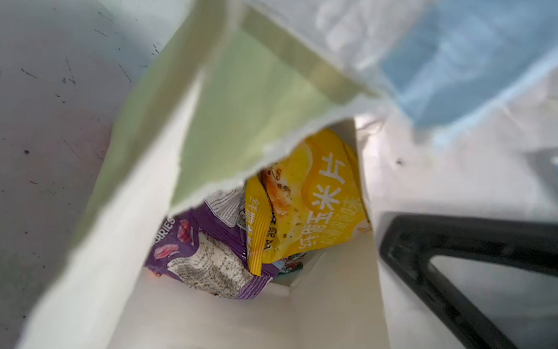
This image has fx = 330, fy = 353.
I want to know how far the surface at (5,46) is from the camera. Answer in cm. Answer in JSON.

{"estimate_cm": 22.9}

Checking: how far is the surface at (553,113) from my camera right now (cm)? Answer in JSON.

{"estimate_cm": 7.1}

What is the Euclidean distance between the surface at (480,238) and the surface at (287,252) (cm)? Answer in JSON.

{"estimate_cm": 15.8}

